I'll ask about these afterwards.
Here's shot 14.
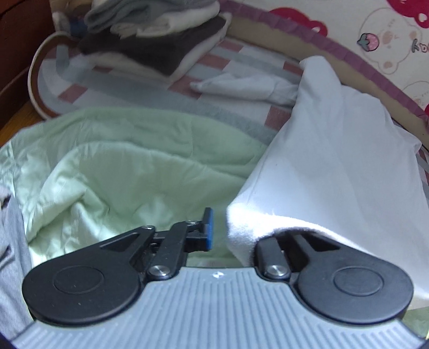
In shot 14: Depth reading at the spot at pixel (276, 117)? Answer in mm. Maybe 373 mm.
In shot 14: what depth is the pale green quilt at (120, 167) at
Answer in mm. 222 mm from the camera.
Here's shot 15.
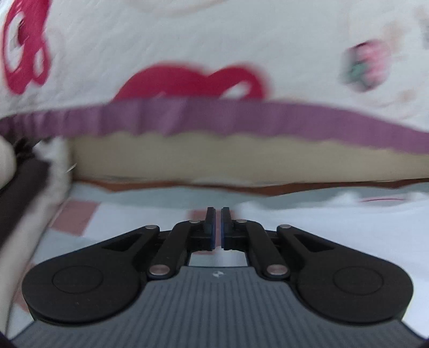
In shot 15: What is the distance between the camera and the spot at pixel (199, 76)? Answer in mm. It's about 204 mm away.
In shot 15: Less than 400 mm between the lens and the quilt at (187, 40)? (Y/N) Y
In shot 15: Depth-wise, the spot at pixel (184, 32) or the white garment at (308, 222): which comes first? The spot at pixel (184, 32) is closer to the camera.
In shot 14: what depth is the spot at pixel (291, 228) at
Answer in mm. It's roughly 90 mm from the lens.
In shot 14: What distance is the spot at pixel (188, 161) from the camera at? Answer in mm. The camera is 233 mm from the spot at pixel (188, 161).
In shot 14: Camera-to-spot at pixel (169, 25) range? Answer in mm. The camera is 271 mm from the spot at pixel (169, 25).
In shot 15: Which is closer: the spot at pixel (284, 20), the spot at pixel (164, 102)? I'd say the spot at pixel (284, 20).
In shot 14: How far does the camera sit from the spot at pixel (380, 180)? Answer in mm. Estimated at 325 mm.
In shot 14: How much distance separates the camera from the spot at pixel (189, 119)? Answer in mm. Roughly 299 mm.
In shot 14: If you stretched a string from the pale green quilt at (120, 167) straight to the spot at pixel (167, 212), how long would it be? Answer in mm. Just about 79 mm.
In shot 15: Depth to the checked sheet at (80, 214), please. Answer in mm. About 244 mm.
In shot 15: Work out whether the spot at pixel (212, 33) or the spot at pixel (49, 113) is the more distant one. I'd go with the spot at pixel (49, 113).
